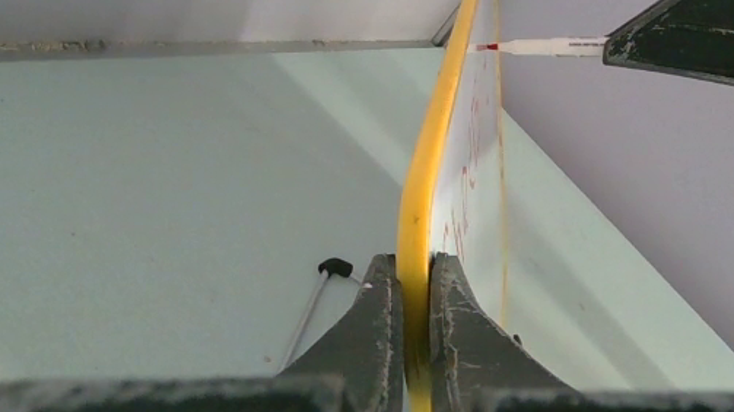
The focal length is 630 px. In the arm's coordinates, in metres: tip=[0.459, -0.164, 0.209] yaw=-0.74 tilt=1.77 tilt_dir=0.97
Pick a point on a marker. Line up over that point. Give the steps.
Marker: pixel (565, 44)
Going straight down, the gripper lands: below the picture
Error right in the picture ≈ 0.080 m
Error up in the picture ≈ 0.213 m
Picture right, in the arm's axes = (cos(yaw), sin(yaw)) = (cos(-0.74), sin(-0.74)) = (0.738, -0.674)
Picture up, in the arm's axes = (-sin(yaw), cos(yaw)) = (0.674, 0.738)
Move = error right × picture right + error up × picture up = 0.080 × (0.738, -0.674) + 0.213 × (0.674, 0.738) = (0.203, 0.103) m
Goal = tip + move = (0.459, -0.164) + (0.203, 0.103) = (0.662, -0.061) m
Distance to move = √(0.203² + 0.103²) = 0.228 m
Lined up already (within 0.02 m)? 0.228 ≥ 0.02, so no
